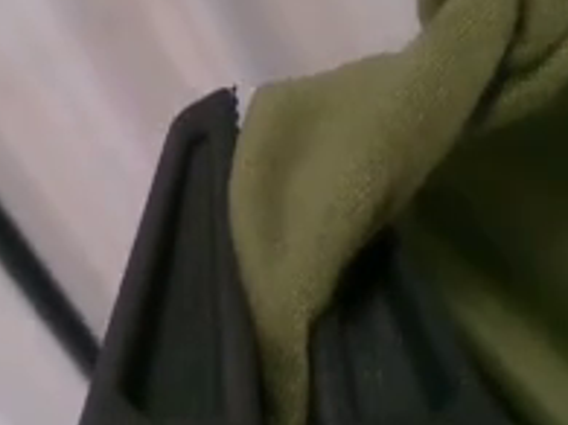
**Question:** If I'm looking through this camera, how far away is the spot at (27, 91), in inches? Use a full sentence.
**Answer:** The z-distance from the camera to the spot at (27, 91) is 44.5 inches.

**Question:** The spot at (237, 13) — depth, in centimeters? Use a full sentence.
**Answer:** Measured from the camera, the spot at (237, 13) is 113.7 centimeters away.

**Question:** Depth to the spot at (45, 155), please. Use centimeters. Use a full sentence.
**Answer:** From the viewpoint of this photo, the spot at (45, 155) is 118.9 centimeters away.

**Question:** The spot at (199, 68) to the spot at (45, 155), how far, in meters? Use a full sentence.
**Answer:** The actual distance between the spot at (199, 68) and the spot at (45, 155) is close to 0.230 meters.

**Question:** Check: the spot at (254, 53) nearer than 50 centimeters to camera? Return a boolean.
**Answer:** false

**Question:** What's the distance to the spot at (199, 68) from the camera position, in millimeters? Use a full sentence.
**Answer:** Along the camera's viewing axis, the spot at (199, 68) is 1166 millimeters out.

